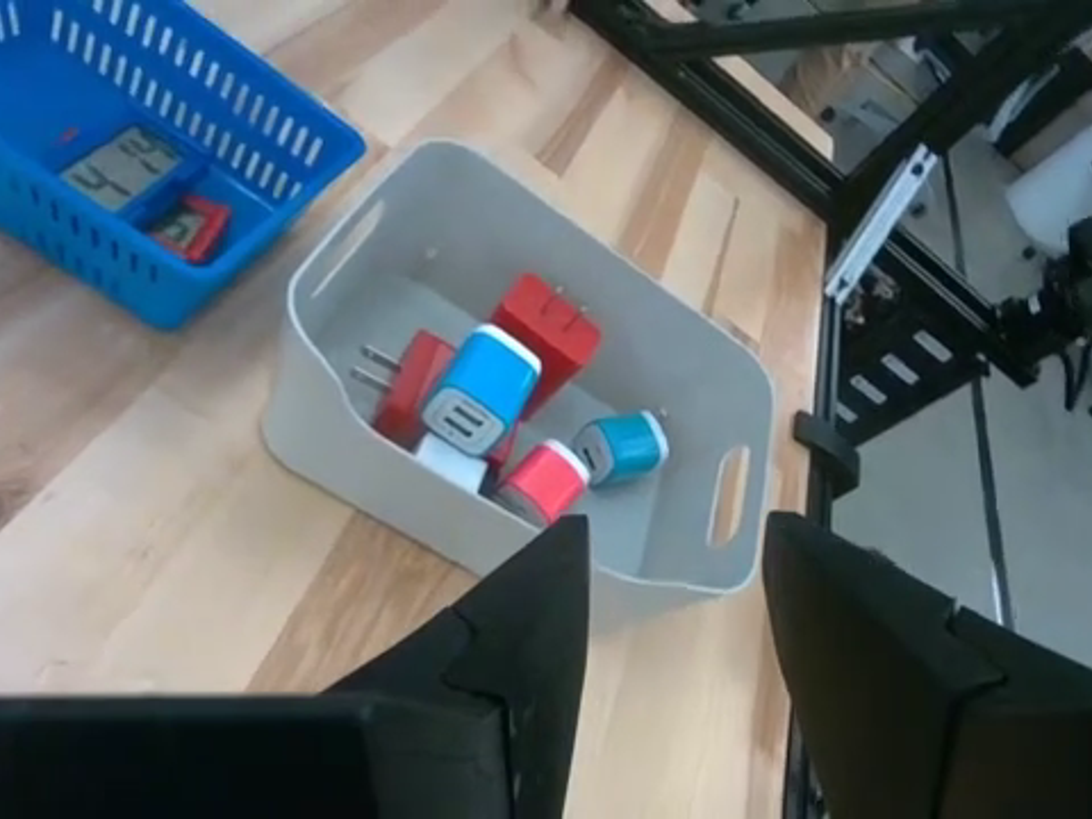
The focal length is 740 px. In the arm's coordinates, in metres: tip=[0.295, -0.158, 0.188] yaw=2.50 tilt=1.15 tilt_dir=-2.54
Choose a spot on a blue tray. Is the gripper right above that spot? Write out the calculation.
Blue tray: pixel (26, 78)
Going straight down, the gripper lands at: (298, 800)
Offset right in the picture: about -0.183 m
Offset up in the picture: about 0.244 m
Picture right, in the arm's axes = (cos(yaw), sin(yaw)) = (cos(2.50), sin(2.50)) = (-0.801, 0.598)
Picture up, in the arm's axes = (-sin(yaw), cos(yaw)) = (-0.598, -0.801)
Move = offset right * picture right + offset up * picture up = -0.183 * (-0.801, 0.598) + 0.244 * (-0.598, -0.801) = (0.001, -0.305) m
Target = tip + move = (0.295, -0.158) + (0.001, -0.305) = (0.296, -0.463) m
Length of the move = sqrt(0.001^2 + (-0.305)^2) = 0.305 m
Lined up (within 0.02 m)? 0.305 >= 0.02, so no
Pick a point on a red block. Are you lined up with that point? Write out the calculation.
Red block: pixel (535, 315)
Going straight down, the gripper lands at: (298, 800)
Offset right in the picture: about 0.032 m
Offset up in the picture: about 0.185 m
Picture right, in the arm's axes = (cos(yaw), sin(yaw)) = (cos(2.50), sin(2.50)) = (-0.801, 0.598)
Picture up, in the arm's axes = (-sin(yaw), cos(yaw)) = (-0.598, -0.801)
Move = offset right * picture right + offset up * picture up = 0.032 * (-0.801, 0.598) + 0.185 * (-0.598, -0.801) = (-0.136, -0.129) m
Target = tip + move = (0.295, -0.158) + (-0.136, -0.129) = (0.159, -0.287) m
Length of the move = sqrt((-0.136)^2 + (-0.129)^2) = 0.187 m
Lined up (within 0.02 m)? 0.187 >= 0.02, so no
